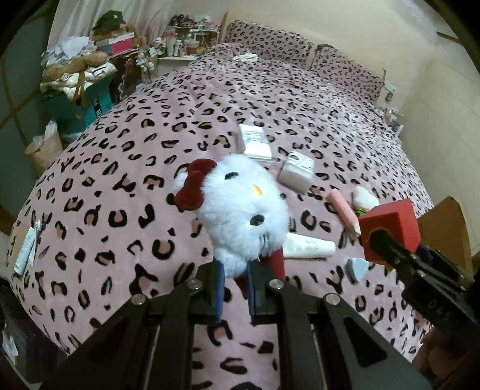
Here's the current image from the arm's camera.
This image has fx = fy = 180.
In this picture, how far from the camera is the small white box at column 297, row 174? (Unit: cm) 32 centimeters
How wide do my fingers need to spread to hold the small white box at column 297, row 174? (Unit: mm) 62 millimeters
